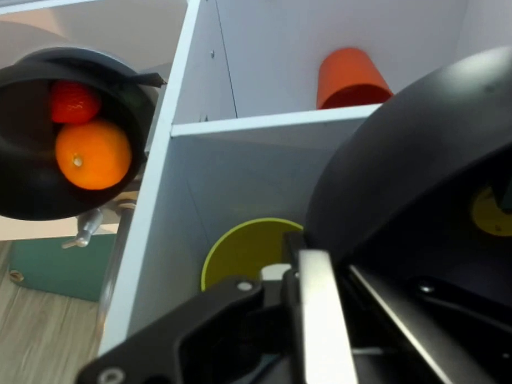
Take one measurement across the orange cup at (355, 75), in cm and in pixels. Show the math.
Actual span ≈ 6.0 cm
Endpoints: (318, 80), (380, 73)
Apparent span = √((380 - 318)² + (80 - 73)²) = 62 px
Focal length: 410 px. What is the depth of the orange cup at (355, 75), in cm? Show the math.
Depth = focal length × actual span / apparent span = 410 × 6.0 / 62 = 39.7 cm
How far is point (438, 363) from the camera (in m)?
0.080
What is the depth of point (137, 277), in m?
0.156
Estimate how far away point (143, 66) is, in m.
0.357
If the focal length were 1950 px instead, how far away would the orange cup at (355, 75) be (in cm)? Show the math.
Depth = focal length × actual span / apparent span = 1950 × 6.0 / 62 = 188.7 cm
